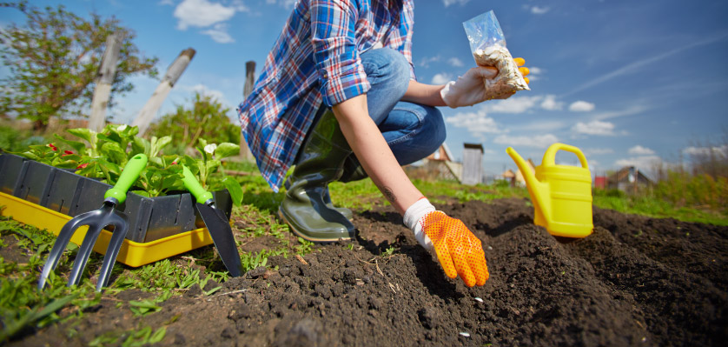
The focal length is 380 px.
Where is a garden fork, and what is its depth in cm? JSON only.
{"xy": [95, 229], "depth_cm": 60.8}
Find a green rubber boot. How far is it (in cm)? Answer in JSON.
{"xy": [316, 183], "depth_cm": 104.3}
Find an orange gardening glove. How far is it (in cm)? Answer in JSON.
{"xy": [448, 243], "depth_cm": 68.5}
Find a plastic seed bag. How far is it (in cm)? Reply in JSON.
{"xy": [493, 55], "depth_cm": 82.8}
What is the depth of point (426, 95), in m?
1.102
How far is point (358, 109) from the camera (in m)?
0.785
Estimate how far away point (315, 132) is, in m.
0.984
